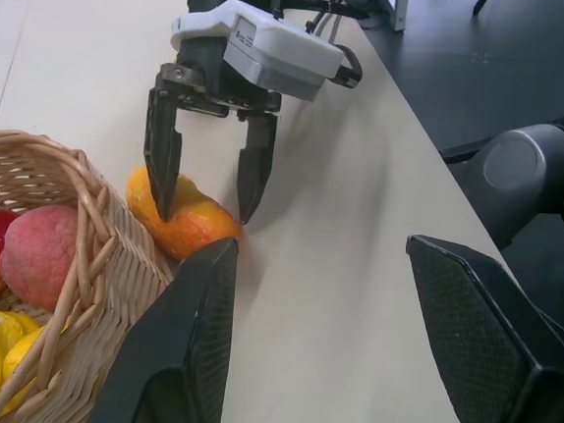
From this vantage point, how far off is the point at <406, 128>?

317 millimeters.

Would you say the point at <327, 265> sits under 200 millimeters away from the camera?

Nope.

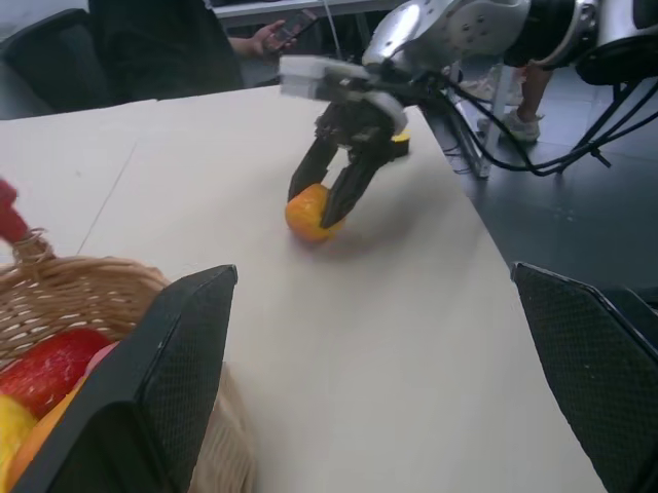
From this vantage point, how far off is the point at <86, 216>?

455 millimeters.

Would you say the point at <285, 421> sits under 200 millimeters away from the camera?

Nope.

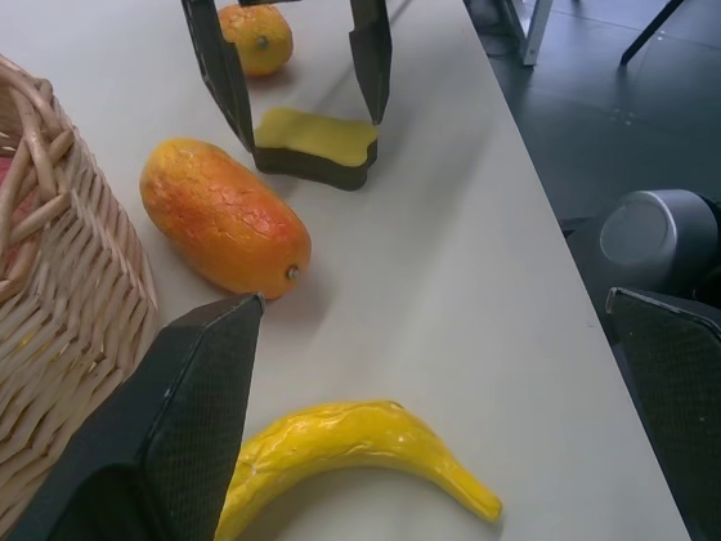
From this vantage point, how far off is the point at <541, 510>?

190 millimeters.

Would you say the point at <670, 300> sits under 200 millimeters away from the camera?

Yep.

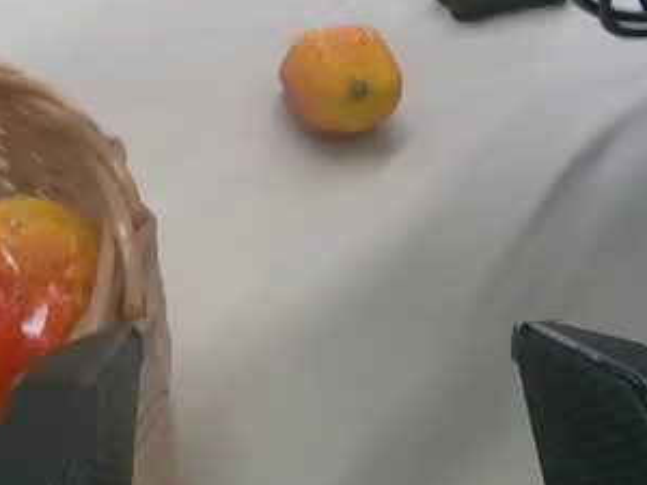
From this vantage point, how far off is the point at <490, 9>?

479 millimeters.

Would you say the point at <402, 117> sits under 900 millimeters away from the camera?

Yep.

